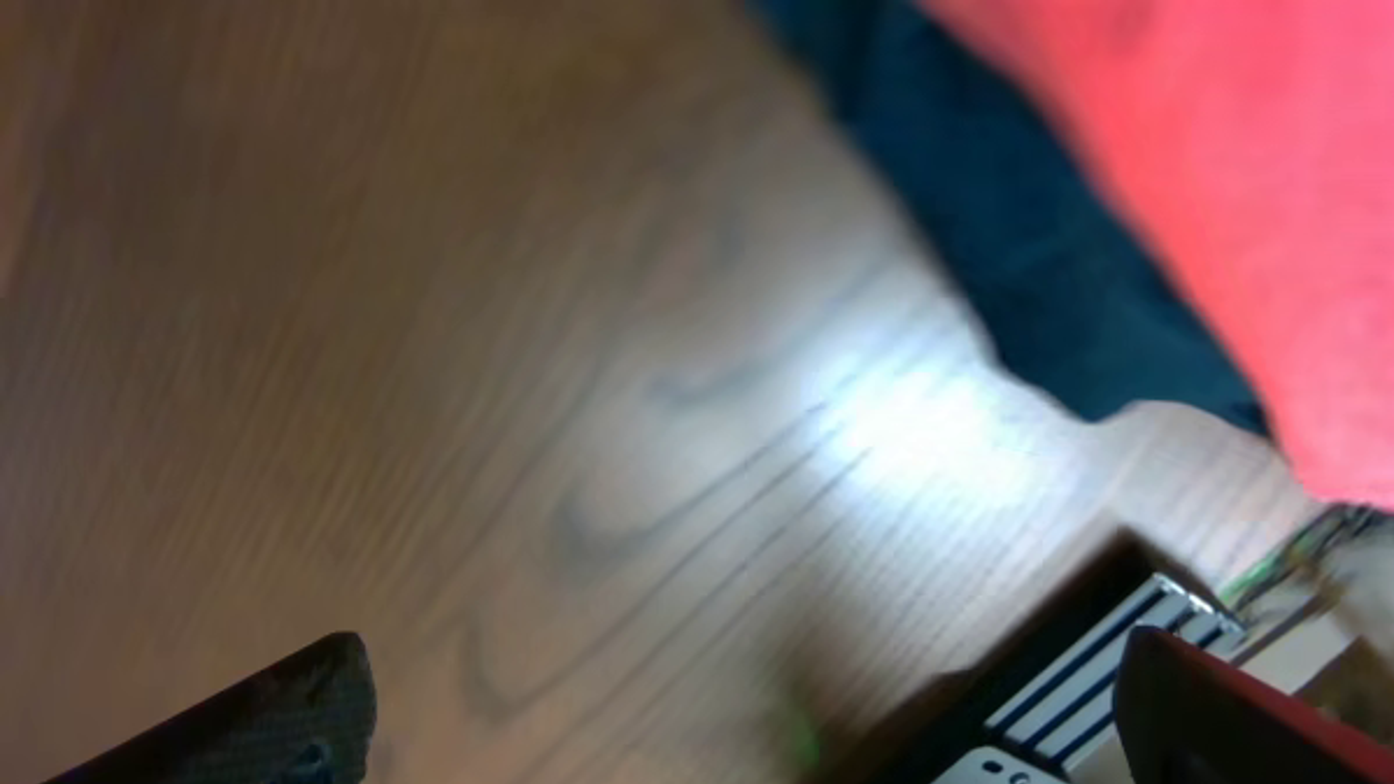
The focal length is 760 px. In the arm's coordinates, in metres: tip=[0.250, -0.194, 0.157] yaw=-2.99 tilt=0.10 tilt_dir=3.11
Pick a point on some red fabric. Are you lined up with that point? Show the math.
Red fabric: at (1274, 124)
Spot straight below the gripper: (688, 298)
Gap right in the image ≈ 0.131 m
Gap up in the image ≈ 0.060 m
Image right, in the arm's axes = (cos(yaw), sin(yaw)) = (cos(-2.99), sin(-2.99)) = (-0.989, -0.151)
Image up, in the arm's axes = (-sin(yaw), cos(yaw)) = (0.151, -0.989)
Move = gap right × image right + gap up × image up = 0.131 × (-0.989, -0.151) + 0.060 × (0.151, -0.989) = (-0.120, -0.079) m
Target = tip + move = (0.250, -0.194) + (-0.120, -0.079) = (0.130, -0.273) m
Distance to move = √((-0.120)² + (-0.079)²) = 0.144 m
Lined up (within 0.02 m)? 0.144 ≥ 0.02, so no
